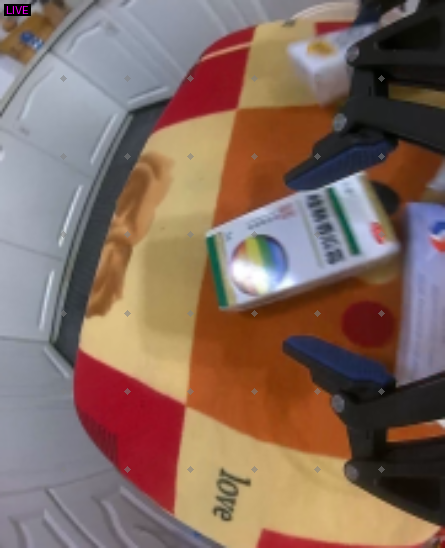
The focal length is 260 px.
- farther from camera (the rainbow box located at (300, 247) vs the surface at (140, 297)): the surface at (140, 297)
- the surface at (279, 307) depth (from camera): 6.2 inches
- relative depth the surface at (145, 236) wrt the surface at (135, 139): -38.1 inches
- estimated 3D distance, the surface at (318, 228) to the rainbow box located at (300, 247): 0.5 inches
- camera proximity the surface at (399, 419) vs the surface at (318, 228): the surface at (399, 419)
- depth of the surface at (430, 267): 3.9 inches
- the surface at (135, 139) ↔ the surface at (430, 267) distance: 56.4 inches
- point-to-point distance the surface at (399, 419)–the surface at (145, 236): 8.8 inches
